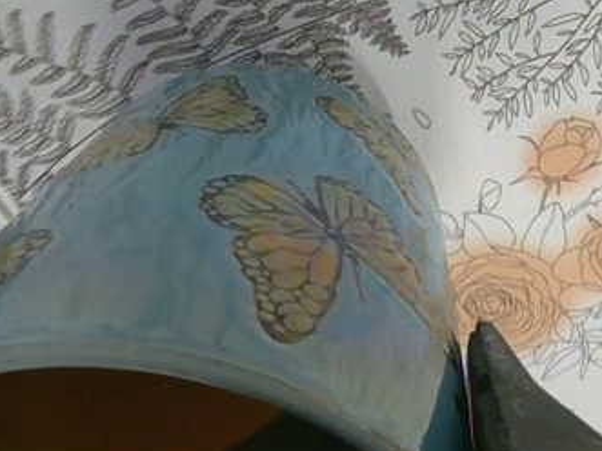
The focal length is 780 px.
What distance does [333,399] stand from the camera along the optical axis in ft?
0.28

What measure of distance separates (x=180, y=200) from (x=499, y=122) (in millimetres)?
112

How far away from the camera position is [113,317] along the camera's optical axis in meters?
0.09

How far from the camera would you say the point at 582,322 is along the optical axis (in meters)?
0.23

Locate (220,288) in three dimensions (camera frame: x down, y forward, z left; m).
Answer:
(0.007, 0.093, 0.009)

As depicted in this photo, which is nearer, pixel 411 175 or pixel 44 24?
pixel 411 175

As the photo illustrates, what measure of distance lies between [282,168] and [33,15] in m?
0.11

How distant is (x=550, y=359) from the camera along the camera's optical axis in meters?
0.24

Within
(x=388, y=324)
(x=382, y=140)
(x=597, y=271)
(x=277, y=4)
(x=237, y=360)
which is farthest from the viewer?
(x=597, y=271)

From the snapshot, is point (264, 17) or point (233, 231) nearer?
point (233, 231)

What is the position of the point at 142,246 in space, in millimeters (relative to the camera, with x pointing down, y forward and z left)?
(3, 100, 19)

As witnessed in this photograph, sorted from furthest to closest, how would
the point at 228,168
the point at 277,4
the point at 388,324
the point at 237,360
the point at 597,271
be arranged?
1. the point at 597,271
2. the point at 277,4
3. the point at 228,168
4. the point at 388,324
5. the point at 237,360

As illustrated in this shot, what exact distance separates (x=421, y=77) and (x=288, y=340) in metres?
0.12

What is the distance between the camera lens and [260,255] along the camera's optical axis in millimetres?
102

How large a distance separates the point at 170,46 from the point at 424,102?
0.07 metres

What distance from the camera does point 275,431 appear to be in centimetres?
9.3

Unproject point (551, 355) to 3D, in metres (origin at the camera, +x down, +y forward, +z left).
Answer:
(0.042, 0.242, -0.081)

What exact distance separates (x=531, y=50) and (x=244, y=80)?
0.229 ft

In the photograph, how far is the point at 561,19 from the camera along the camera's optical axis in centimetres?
18.0

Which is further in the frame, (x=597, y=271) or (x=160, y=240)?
(x=597, y=271)

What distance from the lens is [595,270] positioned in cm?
22.0

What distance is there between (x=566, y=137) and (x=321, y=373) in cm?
13.4

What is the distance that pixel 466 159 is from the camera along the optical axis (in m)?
0.21
